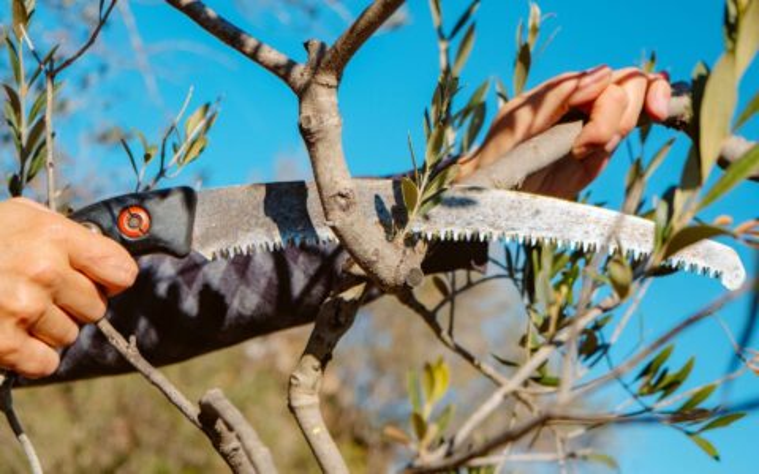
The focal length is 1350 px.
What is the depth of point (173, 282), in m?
1.041
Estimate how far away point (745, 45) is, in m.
0.528
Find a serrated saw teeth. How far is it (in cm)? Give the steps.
Position in the image: (445, 223)
Edges: (198, 209), (734, 252)
Size in the image = √((734 - 198)² + (252 - 209)²) = 538 px
Real size ≈ 32.0 cm
Depth = focal length · real size / size in the image = 1350 · 32.0 / 538 = 80.3 cm
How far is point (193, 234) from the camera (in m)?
0.848
